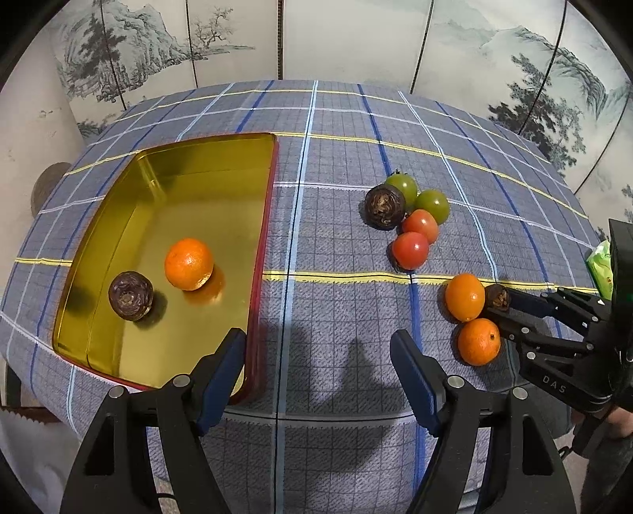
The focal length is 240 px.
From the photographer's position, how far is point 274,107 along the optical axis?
1.165 ft

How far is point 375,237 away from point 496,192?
0.793 ft

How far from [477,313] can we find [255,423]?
18.3 cm

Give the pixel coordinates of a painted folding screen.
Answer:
(356, 40)

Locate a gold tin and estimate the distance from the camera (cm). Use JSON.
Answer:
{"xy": [173, 185], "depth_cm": 24.0}

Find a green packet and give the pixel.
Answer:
[599,269]

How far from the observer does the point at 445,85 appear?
24.52 inches

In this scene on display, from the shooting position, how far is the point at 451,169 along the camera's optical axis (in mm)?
291

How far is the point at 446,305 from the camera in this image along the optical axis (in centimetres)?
17.8

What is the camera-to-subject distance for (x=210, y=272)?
0.567 feet

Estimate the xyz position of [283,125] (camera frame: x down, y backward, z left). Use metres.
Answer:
(-0.212, -0.316, 0.051)

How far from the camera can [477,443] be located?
4.79 inches

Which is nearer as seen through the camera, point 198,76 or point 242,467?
point 242,467

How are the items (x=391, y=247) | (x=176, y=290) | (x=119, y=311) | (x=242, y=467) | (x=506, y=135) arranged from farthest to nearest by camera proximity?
(x=506, y=135)
(x=391, y=247)
(x=176, y=290)
(x=119, y=311)
(x=242, y=467)

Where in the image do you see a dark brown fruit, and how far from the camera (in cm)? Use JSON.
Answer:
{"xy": [131, 295], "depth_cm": 14.7}

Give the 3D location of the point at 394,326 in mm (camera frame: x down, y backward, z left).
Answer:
(44, -173, -58)

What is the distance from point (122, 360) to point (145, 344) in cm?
3.0

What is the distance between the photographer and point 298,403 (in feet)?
0.468

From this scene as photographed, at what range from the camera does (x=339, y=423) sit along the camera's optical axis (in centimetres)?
13.6

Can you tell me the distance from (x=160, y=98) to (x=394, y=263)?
0.713m

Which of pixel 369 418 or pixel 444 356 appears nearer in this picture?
pixel 369 418
